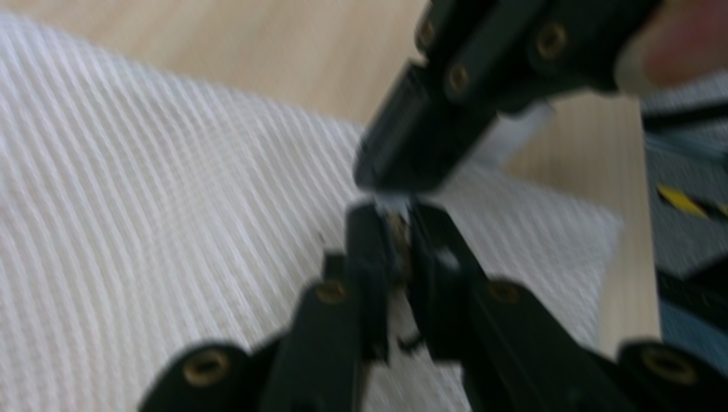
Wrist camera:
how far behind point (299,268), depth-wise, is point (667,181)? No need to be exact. about 95 cm
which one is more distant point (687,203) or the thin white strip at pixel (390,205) point (687,203)
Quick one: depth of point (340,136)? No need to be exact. about 13 cm
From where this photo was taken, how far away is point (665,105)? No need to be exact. about 117 cm
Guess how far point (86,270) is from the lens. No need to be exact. about 10 cm
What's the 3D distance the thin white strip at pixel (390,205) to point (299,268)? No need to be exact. about 3 cm
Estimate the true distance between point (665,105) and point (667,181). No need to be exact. about 30 cm
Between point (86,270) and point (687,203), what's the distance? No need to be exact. about 133 cm
